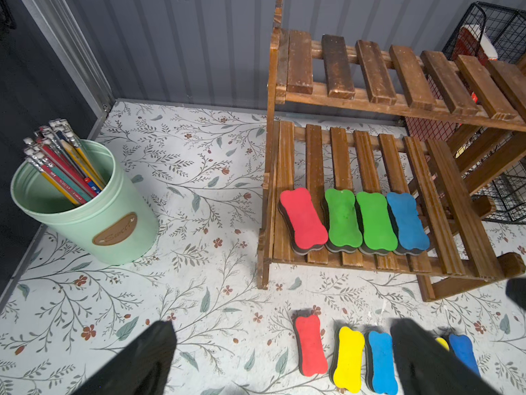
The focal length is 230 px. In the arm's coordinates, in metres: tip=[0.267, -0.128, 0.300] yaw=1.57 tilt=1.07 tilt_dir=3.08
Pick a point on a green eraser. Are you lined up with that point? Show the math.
Green eraser: at (375, 223)
Going straight down, the gripper lands at: (259, 357)
Error right in the image ≈ 0.122 m
Error up in the image ≈ 0.117 m
Image right, in the arm's axes = (cos(yaw), sin(yaw)) = (cos(1.57), sin(1.57)) = (0.001, 1.000)
Image up, in the arm's axes = (-sin(yaw), cos(yaw)) = (-1.000, 0.001)
Move = error right · image right + error up · image up = 0.122 · (0.001, 1.000) + 0.117 · (-1.000, 0.001) = (-0.117, 0.122) m
Target = tip + move = (0.267, -0.128) + (-0.117, 0.122) = (0.150, -0.006) m
Length of the move = √((-0.117)² + 0.122²) = 0.169 m
Lined up (within 0.02 m)? 0.169 ≥ 0.02, so no
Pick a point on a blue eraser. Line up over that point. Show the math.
Blue eraser: at (408, 223)
Going straight down, the gripper lands at: (259, 357)
Error right in the image ≈ 0.162 m
Error up in the image ≈ 0.118 m
Image right, in the arm's axes = (cos(yaw), sin(yaw)) = (cos(1.57), sin(1.57)) = (0.001, 1.000)
Image up, in the arm's axes = (-sin(yaw), cos(yaw)) = (-1.000, 0.001)
Move = error right · image right + error up · image up = 0.162 · (0.001, 1.000) + 0.118 · (-1.000, 0.001) = (-0.118, 0.162) m
Target = tip + move = (0.267, -0.128) + (-0.118, 0.162) = (0.149, 0.034) m
Length of the move = √((-0.118)² + 0.162²) = 0.200 m
Lined up already (within 0.02 m)? 0.200 ≥ 0.02, so no
